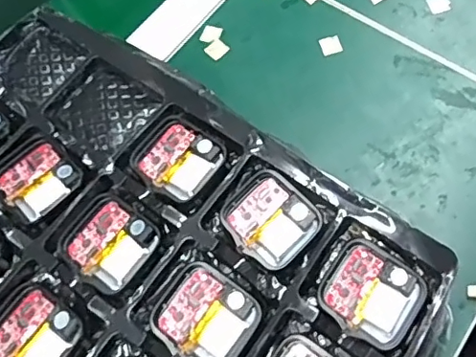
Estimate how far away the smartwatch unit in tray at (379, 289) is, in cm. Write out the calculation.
Endpoints: (333, 270), (412, 324)
Physical size ≈ 4.3 cm
Size in pixels = sqrt((412 - 333)^2 + (324 - 270)^2) = 96 px
Focal length ≈ 530 px
Distance = focal length * physical size / size in pixels = 530 * 4.3 / 96 = 23.7 cm
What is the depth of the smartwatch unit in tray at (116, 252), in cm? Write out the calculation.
Endpoints: (143, 216), (87, 281)
Physical size ≈ 4.1 cm
Size in pixels = sqrt((143 - 87)^2 + (281 - 216)^2) = 86 px
Distance = focal length * physical size / size in pixels = 530 * 4.1 / 86 = 25.3 cm
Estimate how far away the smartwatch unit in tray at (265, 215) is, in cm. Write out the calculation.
Endpoints: (240, 194), (301, 251)
Physical size ≈ 4.0 cm
Size in pixels = sqrt((301 - 240)^2 + (251 - 194)^2) = 83 px
Distance = focal length * physical size / size in pixels = 530 * 4.0 / 83 = 25.5 cm
